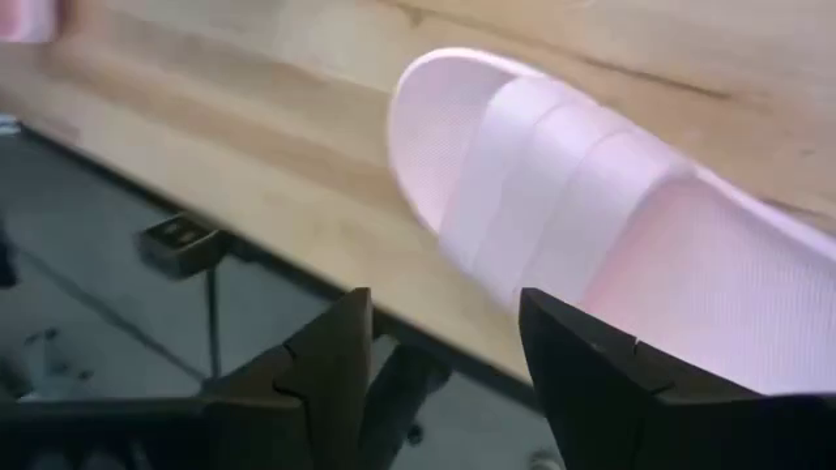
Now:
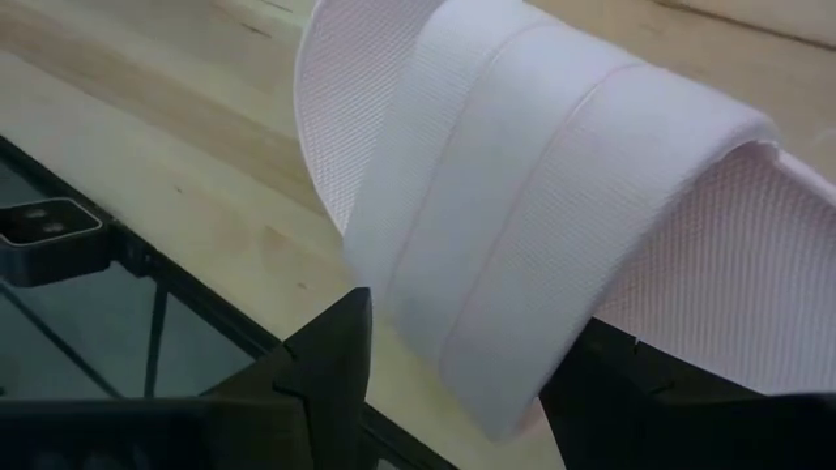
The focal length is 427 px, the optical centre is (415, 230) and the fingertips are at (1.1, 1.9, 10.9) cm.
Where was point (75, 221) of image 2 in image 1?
[199, 230]
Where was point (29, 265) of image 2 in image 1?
[181, 264]
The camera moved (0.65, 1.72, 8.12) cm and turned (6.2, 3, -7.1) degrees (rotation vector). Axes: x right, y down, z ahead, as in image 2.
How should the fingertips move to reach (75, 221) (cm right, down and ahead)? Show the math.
Match in image 1: (199, 230)
Lens distortion: small
Corrected for the turn = (199, 230) rotated by (-6.2, -3, 7.1) degrees = (168, 248)
Shift in x = 168 - 75 = 93 px
Pixels from centre = 168 - 415 = -247 px
Depth = (focal length * move right - pixels from centre * move ahead) / shift = (427 * 0.65 - (-247) * 8.12) / 93 = (277.55 - (-2005.64)) / 93 = 2283.19 / 93 = 24.6 cm
Right of the camera ~ -19.9 cm
Down from the camera ~ -0.5 cm
Offset = (right, down, depth) - fingertips = (-19.9, -0.5, 24.6) - (1.1, 1.9, 10.9) = (-21.0, -2.4, 13.7) cm
Would the fingertips close on that exact spot? no
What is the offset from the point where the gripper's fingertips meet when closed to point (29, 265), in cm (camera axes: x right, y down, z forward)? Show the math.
Match in image 1: (181, 264)
Lens distortion: small
Corrected for the turn = (181, 264) rotated by (-6.2, -3, 7.1) degrees = (143, 281)
Shift in x = 143 - 29 = 114 px
Pixels from centre = 143 - 415 = -272 px
Depth = (focal length * move right - pixels from centre * move ahead) / shift = (427 * 0.65 - (-272) * 8.12) / 114 = (277.55 - (-2208.64)) / 114 = 2486.19 / 114 = 21.8 cm
Right of the camera ~ -20.0 cm
Down from the camera ~ 1.8 cm
Offset = (right, down, depth) - fingertips = (-20.0, 1.8, 21.8) - (1.1, 1.9, 10.9) = (-21.1, -0.1, 10.9) cm
Would the fingertips close on that exact spot? no
